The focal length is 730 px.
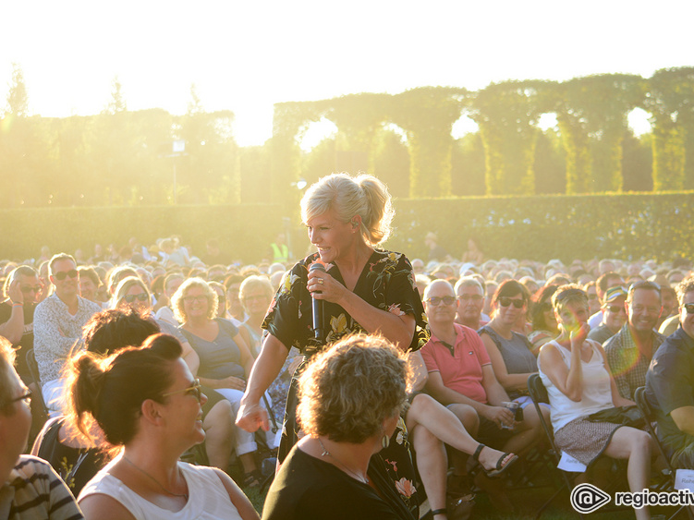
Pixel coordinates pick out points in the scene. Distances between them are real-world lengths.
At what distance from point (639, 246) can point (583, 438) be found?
17.8m

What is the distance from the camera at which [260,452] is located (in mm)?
5941

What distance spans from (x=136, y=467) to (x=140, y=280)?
433 centimetres

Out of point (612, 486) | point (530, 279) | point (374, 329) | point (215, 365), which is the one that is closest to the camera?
point (374, 329)

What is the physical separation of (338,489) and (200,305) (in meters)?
4.45

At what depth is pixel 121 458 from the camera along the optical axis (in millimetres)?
2182

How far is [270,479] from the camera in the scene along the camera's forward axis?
5.57 m

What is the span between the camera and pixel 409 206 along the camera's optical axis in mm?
23885

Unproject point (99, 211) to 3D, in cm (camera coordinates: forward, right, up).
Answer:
(2956, -1006, 199)

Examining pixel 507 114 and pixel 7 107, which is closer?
pixel 507 114

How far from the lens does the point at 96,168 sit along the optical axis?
35955 mm

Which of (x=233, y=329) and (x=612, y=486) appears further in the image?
(x=233, y=329)

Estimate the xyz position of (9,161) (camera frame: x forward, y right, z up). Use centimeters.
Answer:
(3390, -1570, 460)

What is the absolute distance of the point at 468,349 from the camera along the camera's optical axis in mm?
5605

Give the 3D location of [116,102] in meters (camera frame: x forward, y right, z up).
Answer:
(40.11, -12.68, 8.66)

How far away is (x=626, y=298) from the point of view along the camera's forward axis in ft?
20.3

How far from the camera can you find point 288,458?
222 centimetres

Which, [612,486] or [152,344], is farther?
[612,486]

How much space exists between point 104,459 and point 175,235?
2660 centimetres

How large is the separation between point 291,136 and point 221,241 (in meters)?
5.02

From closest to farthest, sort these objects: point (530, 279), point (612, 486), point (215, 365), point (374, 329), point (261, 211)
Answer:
point (374, 329) → point (612, 486) → point (215, 365) → point (530, 279) → point (261, 211)

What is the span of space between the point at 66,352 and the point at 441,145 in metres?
21.8

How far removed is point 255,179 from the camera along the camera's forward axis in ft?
170
